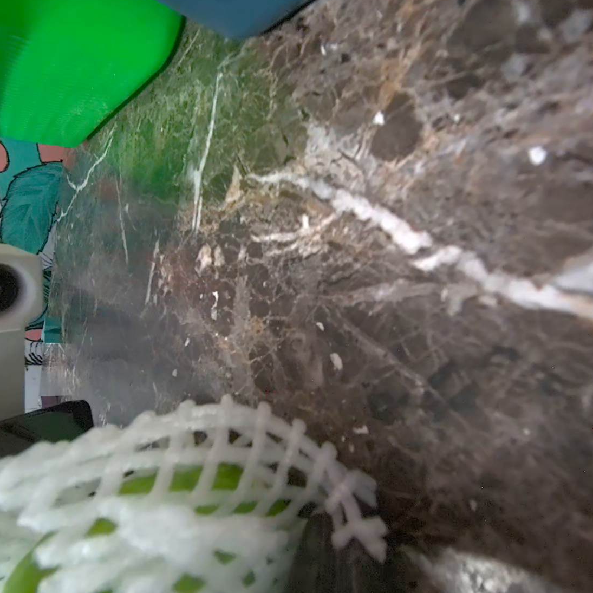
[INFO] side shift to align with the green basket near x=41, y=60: 0.165 meters left
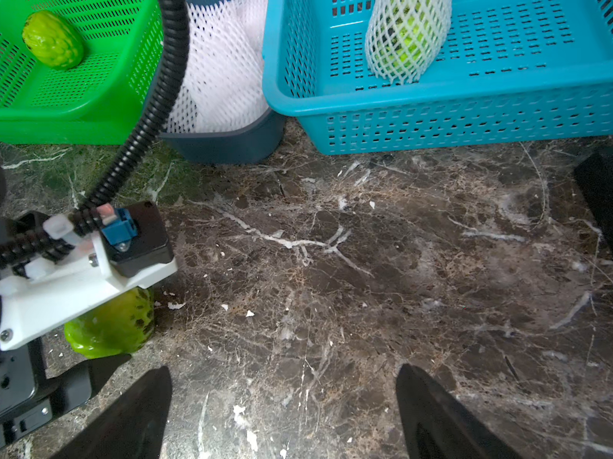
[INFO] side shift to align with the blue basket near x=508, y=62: 0.251 meters right
